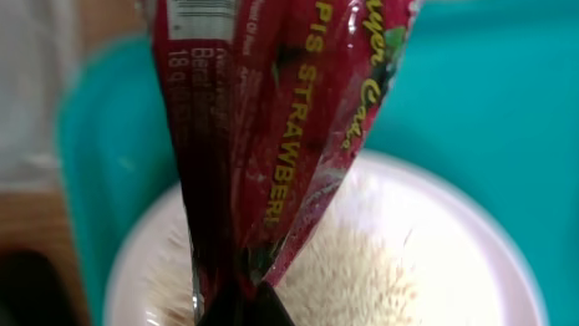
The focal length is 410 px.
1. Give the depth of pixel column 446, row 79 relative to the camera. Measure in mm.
168 mm
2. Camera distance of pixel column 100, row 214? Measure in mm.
182 mm
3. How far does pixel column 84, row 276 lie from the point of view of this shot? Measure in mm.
180 mm
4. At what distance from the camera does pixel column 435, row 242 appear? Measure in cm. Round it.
18 cm
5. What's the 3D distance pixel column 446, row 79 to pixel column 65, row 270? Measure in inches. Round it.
8 in
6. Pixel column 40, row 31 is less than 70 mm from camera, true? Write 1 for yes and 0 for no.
0
